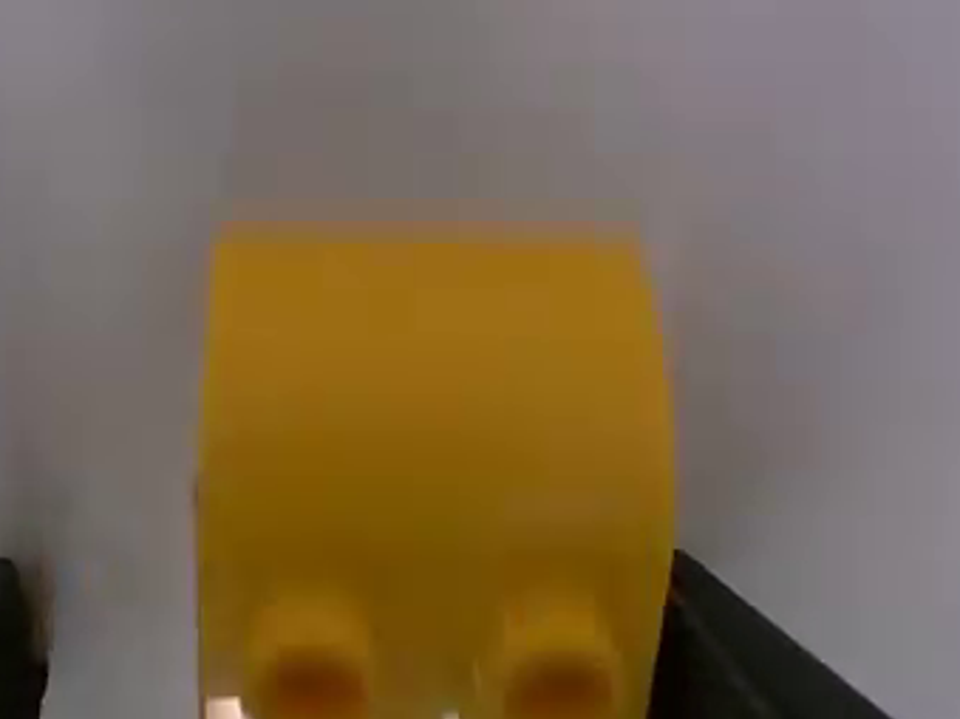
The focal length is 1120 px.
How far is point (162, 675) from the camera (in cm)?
9.9
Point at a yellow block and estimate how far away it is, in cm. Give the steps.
Position in the image: (437, 400)
Edges: (196, 550), (672, 550)
Apparent span = 672 − 196 = 476 px
True span ≈ 3.1 cm
Depth = focal length × true span ÷ apparent span = 1120 × 3.1 ÷ 476 = 7.3 cm
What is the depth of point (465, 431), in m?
0.072
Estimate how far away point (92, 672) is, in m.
0.099
